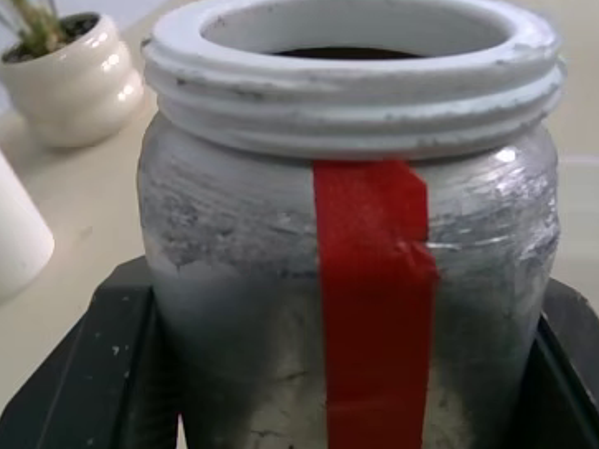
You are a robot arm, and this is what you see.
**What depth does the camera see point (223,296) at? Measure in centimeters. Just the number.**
6.2

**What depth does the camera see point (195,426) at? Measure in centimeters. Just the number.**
7.5

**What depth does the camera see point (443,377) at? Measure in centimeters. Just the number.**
6.4

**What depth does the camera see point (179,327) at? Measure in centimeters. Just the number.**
6.9

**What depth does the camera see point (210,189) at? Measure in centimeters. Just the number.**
6.1

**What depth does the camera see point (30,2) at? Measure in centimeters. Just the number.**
47.0

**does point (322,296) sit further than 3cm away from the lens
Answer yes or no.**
Yes.

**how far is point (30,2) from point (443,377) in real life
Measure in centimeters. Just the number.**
49.2

